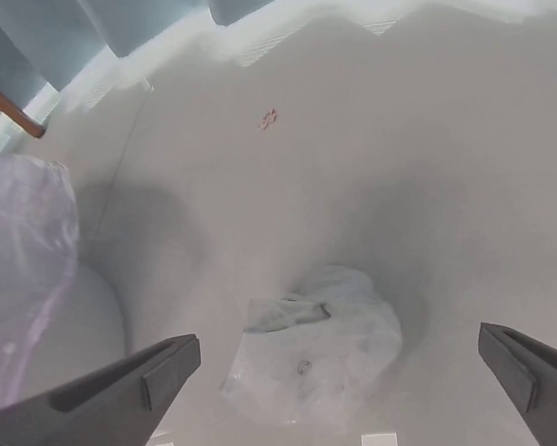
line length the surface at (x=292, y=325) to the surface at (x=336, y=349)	3.4 centimetres.
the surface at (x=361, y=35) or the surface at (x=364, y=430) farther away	The surface at (x=361, y=35).
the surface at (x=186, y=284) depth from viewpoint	28.2 centimetres.
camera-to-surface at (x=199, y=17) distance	47.6 centimetres.
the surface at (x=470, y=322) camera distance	18.7 centimetres.
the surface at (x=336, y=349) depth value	15.6 centimetres.
